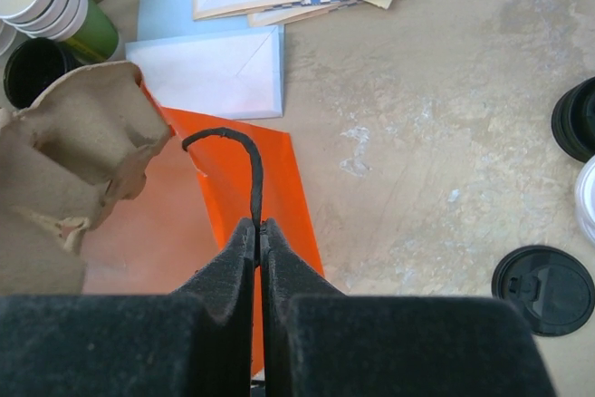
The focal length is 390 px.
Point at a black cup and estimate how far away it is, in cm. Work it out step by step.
Position in the image: (42, 61)
Opposite edges: (4, 91), (63, 45)
Apparent size = √((63 − 4)² + (91 − 45)²) = 75 px
Actual size ≈ 9.1 cm
Depth = focal length × actual size ÷ apparent size = 390 × 9.1 ÷ 75 = 47.3 cm
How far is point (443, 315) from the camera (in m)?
0.033
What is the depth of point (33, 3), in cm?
40.1
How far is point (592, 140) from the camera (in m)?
0.371
